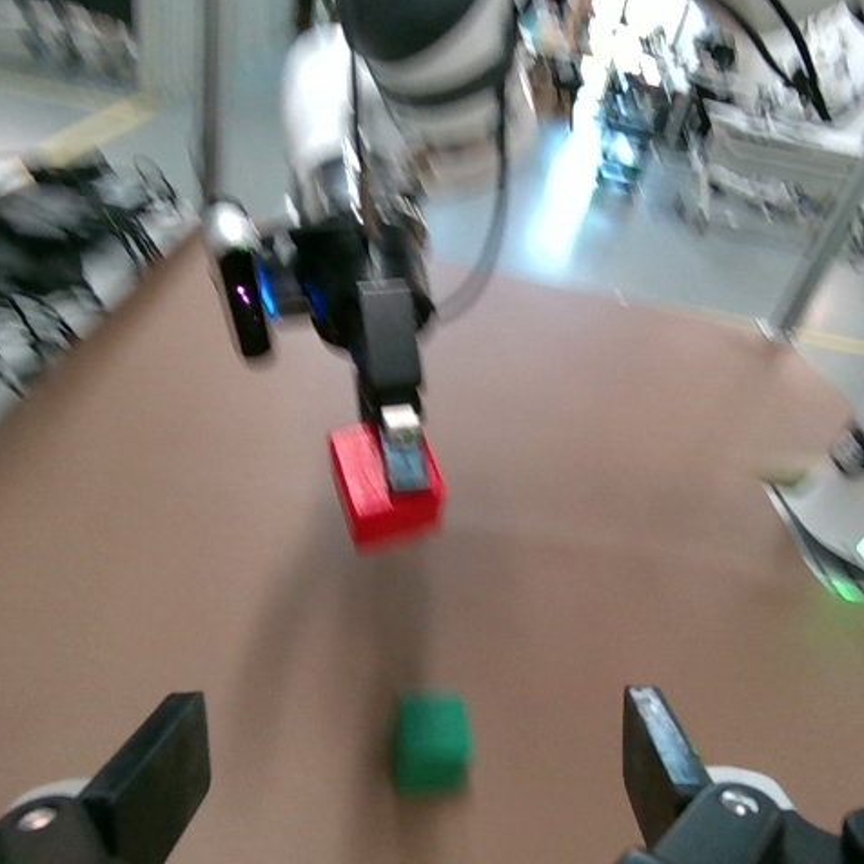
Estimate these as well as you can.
How far back from the lens is the green cube located at (x=431, y=741)? Answer in a sentence.

The green cube located at (x=431, y=741) sits about 49.2 cm away.

Please check if the green cube located at (x=431, y=741)'s width goes beyond 8 cm. True or false?

false

Depth estimate for the red block located at (x=382, y=518), please. Tell me briefly.

Roughly 43.3 cm from the viewpoint.

